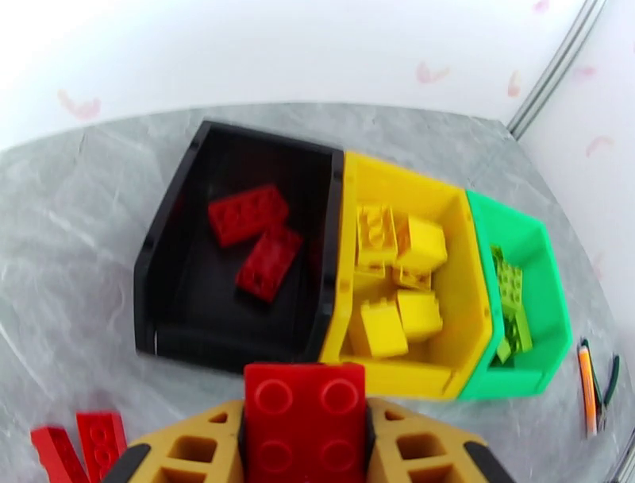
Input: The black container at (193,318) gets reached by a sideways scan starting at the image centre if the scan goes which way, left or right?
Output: left
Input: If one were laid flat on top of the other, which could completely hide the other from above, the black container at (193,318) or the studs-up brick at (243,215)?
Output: the black container
